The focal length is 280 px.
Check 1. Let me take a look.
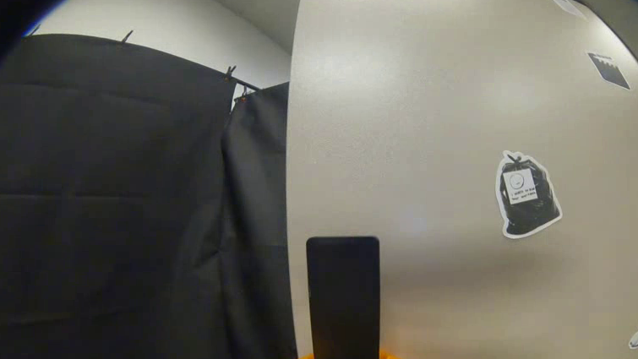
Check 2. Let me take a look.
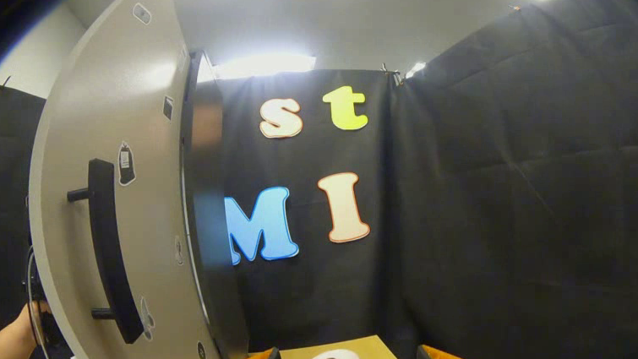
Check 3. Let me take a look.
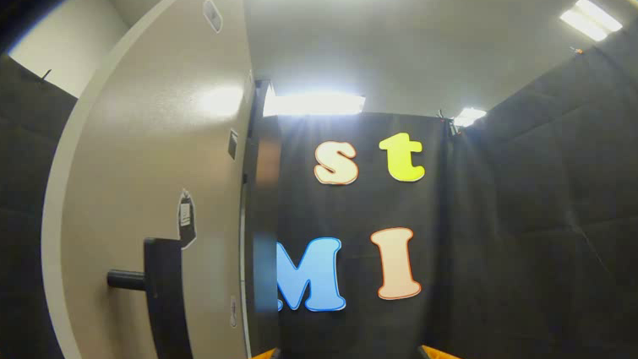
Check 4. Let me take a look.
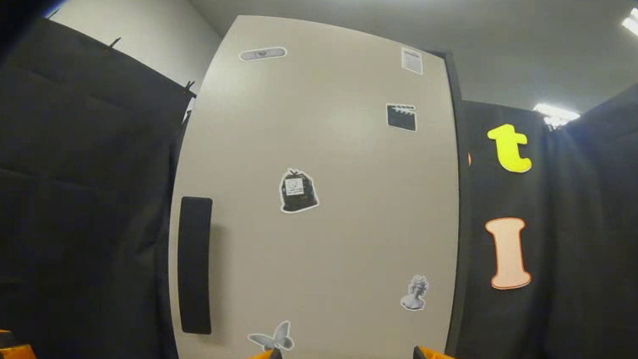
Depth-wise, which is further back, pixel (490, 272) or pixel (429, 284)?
pixel (490, 272)
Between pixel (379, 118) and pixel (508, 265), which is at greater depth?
pixel (508, 265)
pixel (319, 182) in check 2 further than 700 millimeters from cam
yes
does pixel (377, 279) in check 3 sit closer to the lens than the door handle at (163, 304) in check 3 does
no
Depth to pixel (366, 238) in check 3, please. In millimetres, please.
917 millimeters
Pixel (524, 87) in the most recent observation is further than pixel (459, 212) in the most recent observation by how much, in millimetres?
1296 millimeters
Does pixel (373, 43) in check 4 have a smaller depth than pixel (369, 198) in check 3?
yes
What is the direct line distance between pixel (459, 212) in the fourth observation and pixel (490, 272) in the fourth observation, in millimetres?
626 millimeters
